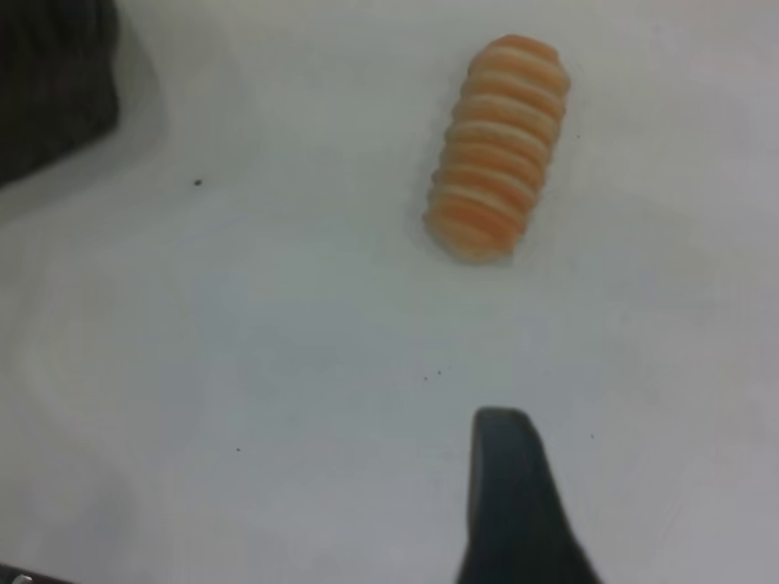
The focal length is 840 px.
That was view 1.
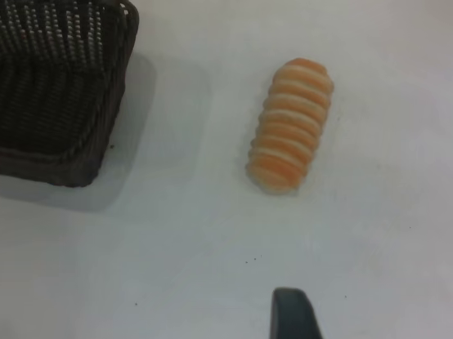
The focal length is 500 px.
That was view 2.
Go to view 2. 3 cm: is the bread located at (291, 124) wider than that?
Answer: Yes
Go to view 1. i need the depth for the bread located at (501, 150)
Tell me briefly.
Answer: It's about 48.2 cm away.
